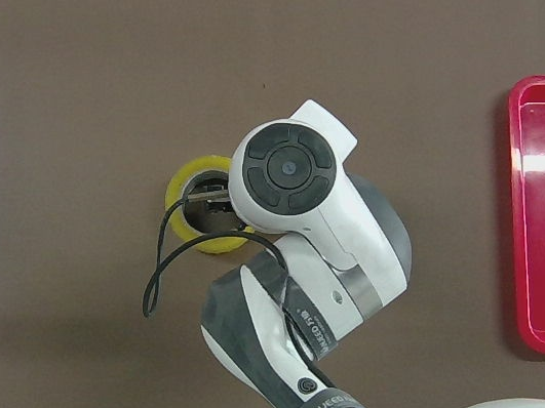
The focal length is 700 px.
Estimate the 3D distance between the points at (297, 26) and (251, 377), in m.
0.519
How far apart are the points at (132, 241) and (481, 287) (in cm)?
42.6
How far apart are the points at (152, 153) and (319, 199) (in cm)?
41.3
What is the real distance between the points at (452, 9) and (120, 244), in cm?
50.9
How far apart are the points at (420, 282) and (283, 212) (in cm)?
39.4
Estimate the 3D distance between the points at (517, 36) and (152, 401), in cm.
63.9
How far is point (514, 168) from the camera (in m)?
0.851
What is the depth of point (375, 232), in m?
0.538
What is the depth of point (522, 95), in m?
0.849
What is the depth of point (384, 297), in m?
0.556
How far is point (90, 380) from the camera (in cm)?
84.2
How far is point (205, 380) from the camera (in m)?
0.841
